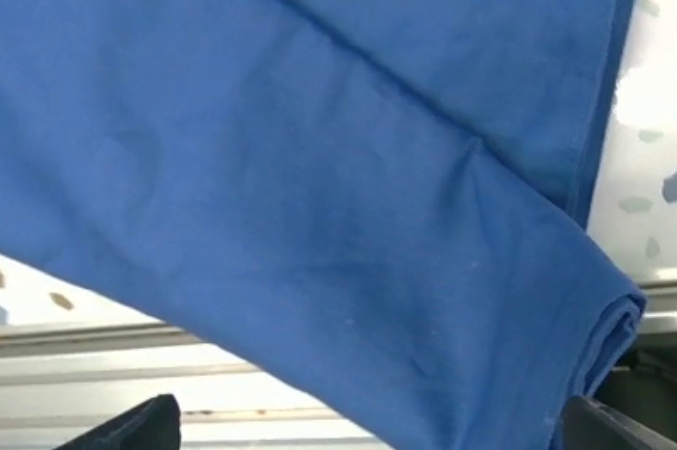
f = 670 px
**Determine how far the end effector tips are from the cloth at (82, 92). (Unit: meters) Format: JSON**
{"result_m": 0.176}

